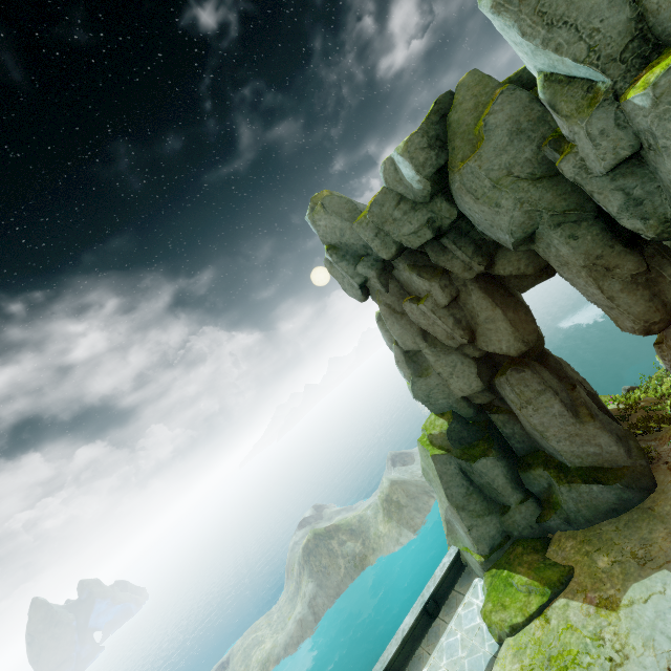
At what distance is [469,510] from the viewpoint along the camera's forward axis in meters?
16.8

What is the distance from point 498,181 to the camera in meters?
9.32

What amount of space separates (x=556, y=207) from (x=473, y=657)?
17.3m

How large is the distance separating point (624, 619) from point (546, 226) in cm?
1254

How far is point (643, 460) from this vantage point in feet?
44.8

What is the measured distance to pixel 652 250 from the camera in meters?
8.59

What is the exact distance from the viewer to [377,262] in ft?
55.8

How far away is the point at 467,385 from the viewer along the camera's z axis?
1689cm

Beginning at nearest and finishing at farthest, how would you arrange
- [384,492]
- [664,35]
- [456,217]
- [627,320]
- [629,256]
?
[664,35] → [629,256] → [627,320] → [456,217] → [384,492]

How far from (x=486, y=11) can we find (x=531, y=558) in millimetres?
18909

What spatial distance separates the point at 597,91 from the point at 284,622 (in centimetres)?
6352

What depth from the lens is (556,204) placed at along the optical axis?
8.70 m

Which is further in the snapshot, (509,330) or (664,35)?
(509,330)

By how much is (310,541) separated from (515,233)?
54.1 m

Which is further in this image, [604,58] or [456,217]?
[456,217]

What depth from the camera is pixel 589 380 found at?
62.7 m

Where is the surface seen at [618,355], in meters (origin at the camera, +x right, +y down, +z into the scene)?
(51.16, 3.70, 60.75)

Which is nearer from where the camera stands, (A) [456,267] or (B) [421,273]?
(A) [456,267]

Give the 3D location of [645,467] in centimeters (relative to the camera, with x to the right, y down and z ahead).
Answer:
(1257, 534, 1362)

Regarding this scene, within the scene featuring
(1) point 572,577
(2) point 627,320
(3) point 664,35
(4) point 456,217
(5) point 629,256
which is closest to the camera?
(3) point 664,35

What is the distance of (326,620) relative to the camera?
43.5 meters

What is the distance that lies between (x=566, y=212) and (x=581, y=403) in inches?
395

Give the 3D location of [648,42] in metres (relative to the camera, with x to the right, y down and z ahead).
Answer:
(5.40, -5.05, 5.79)
